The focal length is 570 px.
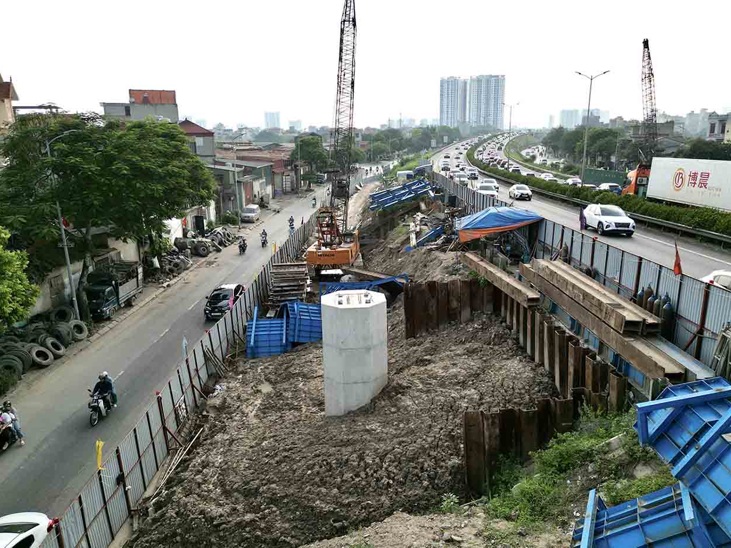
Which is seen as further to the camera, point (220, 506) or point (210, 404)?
point (210, 404)

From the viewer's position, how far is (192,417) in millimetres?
18127

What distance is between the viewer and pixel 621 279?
15.2 metres

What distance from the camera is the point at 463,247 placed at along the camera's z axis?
25389 mm

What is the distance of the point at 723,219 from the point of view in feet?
85.6

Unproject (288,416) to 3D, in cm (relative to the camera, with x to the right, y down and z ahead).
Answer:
(-235, 434, 1723)

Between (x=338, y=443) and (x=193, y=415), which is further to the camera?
(x=193, y=415)

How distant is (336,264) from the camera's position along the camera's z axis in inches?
1300

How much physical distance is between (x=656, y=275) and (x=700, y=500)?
7.92 m

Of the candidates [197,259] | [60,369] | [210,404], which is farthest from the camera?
[197,259]

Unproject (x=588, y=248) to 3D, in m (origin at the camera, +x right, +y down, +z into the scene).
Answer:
(6.85, -0.79, 17.31)

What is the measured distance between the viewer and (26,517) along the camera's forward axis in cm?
1202

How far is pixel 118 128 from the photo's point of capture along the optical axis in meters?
29.3

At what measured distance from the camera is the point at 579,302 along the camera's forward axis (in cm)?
1432

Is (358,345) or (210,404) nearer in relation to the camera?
(358,345)

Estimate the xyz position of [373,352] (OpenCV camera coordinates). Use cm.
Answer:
(23, 222, 1609)

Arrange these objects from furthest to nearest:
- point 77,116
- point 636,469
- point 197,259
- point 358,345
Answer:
point 197,259, point 77,116, point 358,345, point 636,469

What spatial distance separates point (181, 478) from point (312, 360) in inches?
316

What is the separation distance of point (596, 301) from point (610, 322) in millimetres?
825

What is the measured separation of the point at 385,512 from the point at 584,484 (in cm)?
422

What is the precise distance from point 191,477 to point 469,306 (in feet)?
34.3

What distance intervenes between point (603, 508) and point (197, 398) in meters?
14.2

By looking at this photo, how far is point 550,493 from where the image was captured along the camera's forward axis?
391 inches
